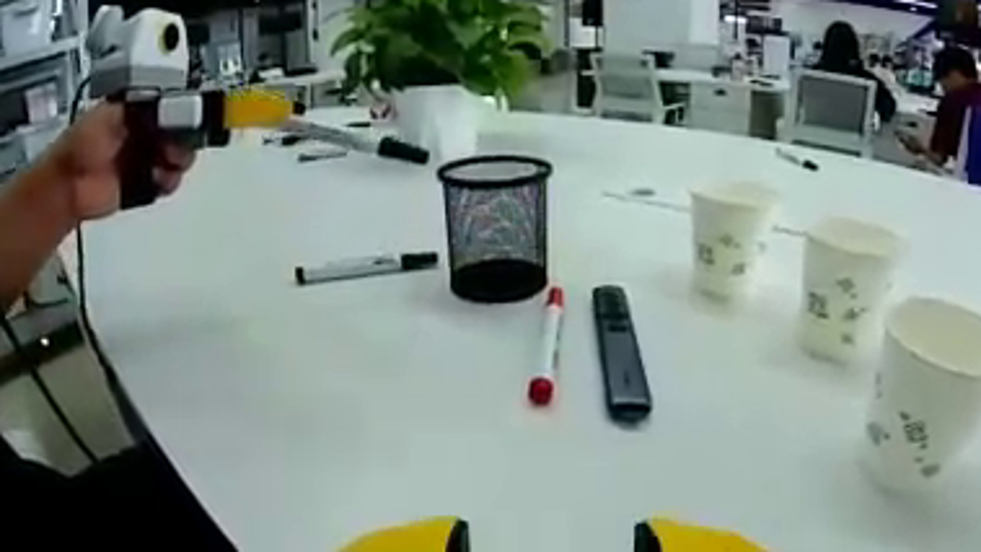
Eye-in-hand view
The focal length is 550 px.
(1) Compared to 1.5 inches, is the pen holder at pixel (495, 190) wider? Format: JSON
Solution: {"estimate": true}
(2) Range to the pen holder at pixel (495, 190) (inches)? Format: JSON
Solution: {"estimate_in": 15.2}
(3) the red-capped whiteboard marker at pixel (539, 390) or the potted plant at pixel (436, 47) nearer to camera
Format: JSON
Solution: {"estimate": "red-capped whiteboard marker"}
